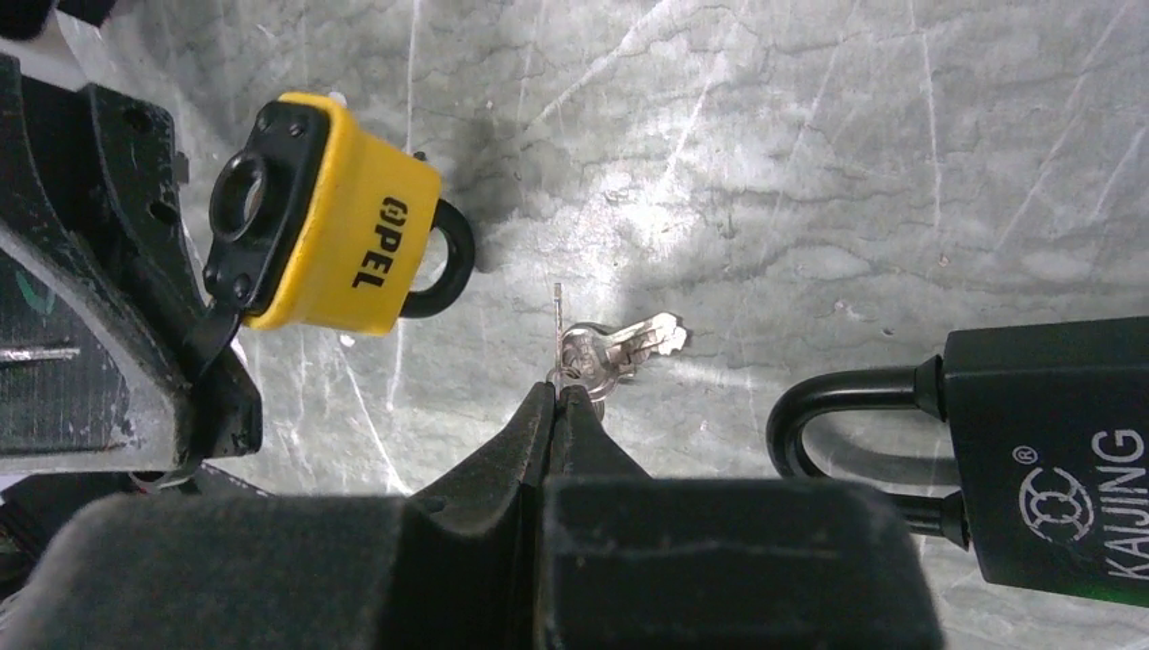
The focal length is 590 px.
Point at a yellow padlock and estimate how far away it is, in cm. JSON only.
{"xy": [328, 209], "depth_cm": 12.0}
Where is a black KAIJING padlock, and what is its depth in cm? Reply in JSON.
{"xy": [1035, 389], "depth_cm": 9.6}
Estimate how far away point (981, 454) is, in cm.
10.4
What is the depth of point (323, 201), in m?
0.119
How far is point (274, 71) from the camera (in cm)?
17.8
